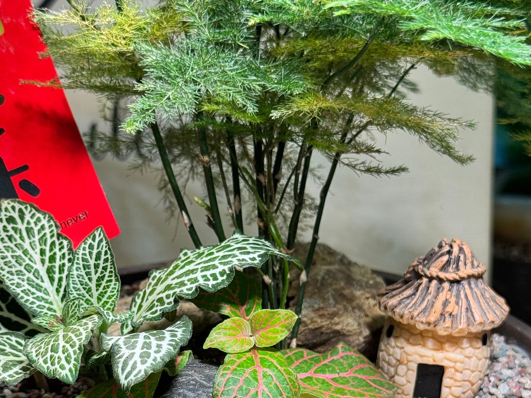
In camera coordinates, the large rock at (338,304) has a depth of 14.3 inches.
